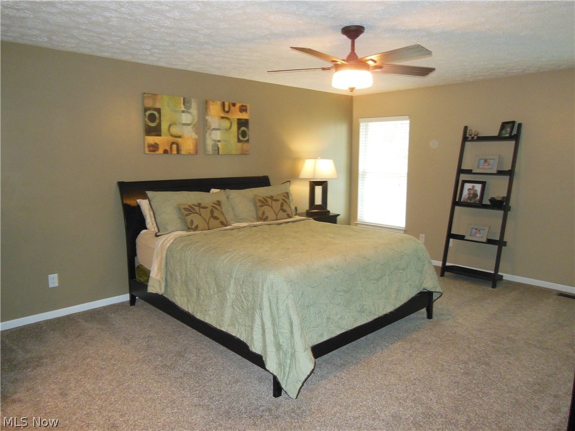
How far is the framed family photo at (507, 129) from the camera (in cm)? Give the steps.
Endpoints: (497, 135), (515, 121)
Physical size ≈ 27.0 cm
Apparent size = √((515 − 497)² + (135 − 121)²) = 23 px
Focal length ≈ 420 px
Depth = focal length × physical size / apparent size = 420 × 27.0 / 23 = 493.0 cm
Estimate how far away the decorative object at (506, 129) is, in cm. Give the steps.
Endpoints: (497, 135), (515, 121)
Physical size ≈ 27.0 cm
Apparent size = √((515 − 497)² + (135 − 121)²) = 23 px
Depth = focal length × physical size / apparent size = 420 × 27.0 / 23 = 493.0 cm
